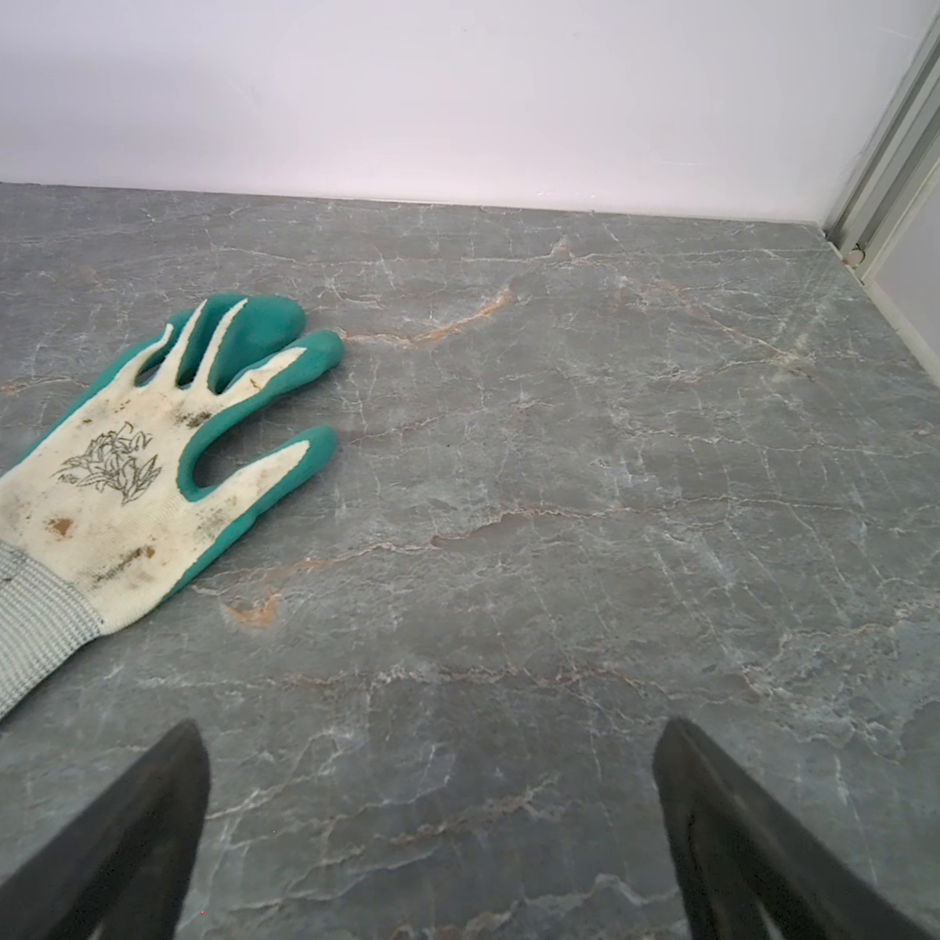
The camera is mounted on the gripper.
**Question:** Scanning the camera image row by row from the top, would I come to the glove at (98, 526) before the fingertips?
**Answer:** yes

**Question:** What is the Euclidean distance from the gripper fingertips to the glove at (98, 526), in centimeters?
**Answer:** 15.6 centimeters

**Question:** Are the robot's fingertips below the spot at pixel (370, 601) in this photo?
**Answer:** yes

